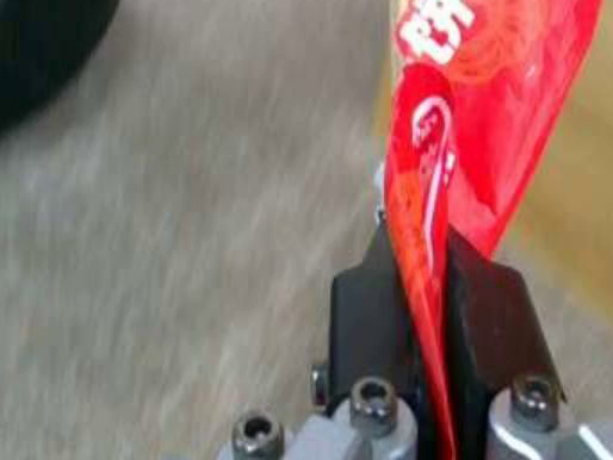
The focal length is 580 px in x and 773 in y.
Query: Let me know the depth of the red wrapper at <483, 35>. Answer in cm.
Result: Roughly 12.2cm from the viewpoint.
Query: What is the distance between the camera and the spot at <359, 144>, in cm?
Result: I'd say 38.3cm.
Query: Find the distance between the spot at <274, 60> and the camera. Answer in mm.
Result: Roughly 420mm.
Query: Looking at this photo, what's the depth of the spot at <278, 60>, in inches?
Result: About 16.5in from the camera.
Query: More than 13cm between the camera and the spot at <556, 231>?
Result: yep
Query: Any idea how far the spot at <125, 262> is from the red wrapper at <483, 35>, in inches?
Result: 9.1in or so.
